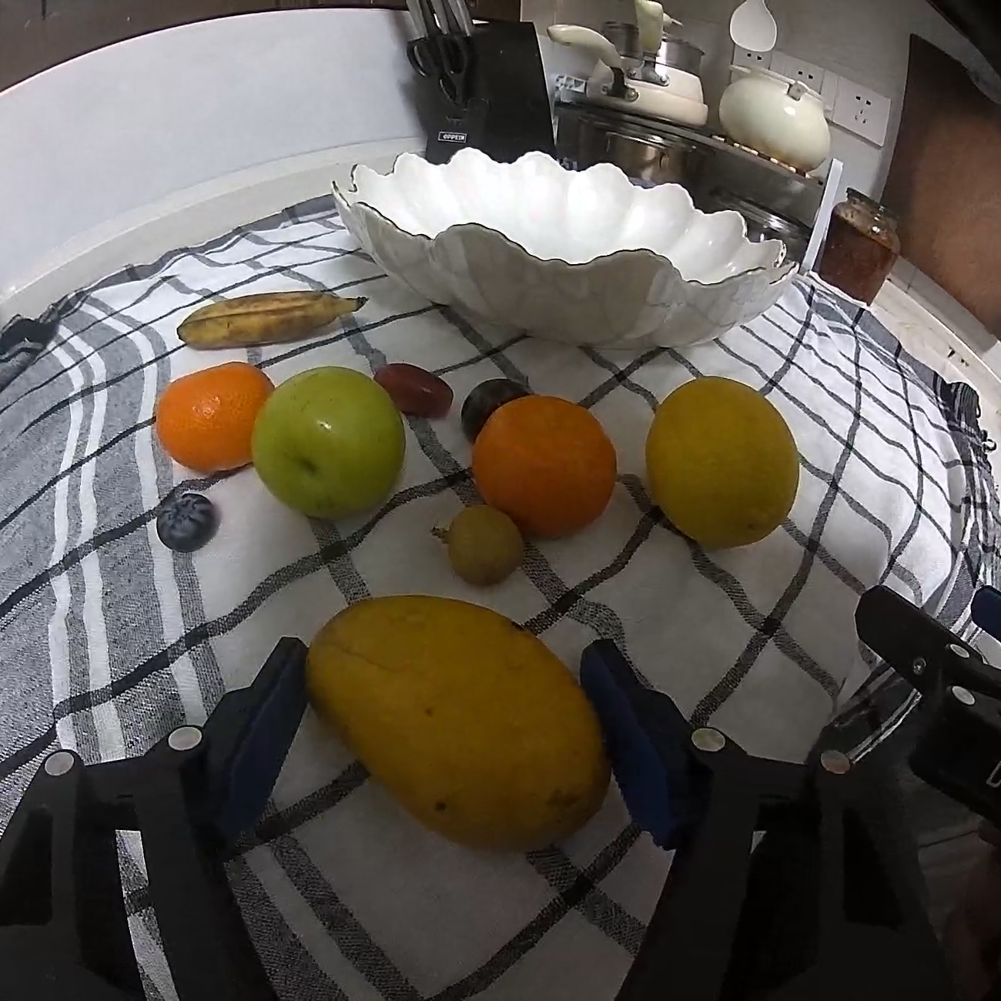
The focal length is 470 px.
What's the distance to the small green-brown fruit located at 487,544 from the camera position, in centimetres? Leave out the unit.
13.2

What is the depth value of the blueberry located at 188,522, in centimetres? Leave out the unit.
14.3

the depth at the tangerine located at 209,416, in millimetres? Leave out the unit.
144

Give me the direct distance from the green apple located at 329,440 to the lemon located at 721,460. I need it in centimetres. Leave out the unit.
11.4

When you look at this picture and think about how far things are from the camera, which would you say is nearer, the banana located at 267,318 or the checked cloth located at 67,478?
checked cloth

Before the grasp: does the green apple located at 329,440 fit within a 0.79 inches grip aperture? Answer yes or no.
no

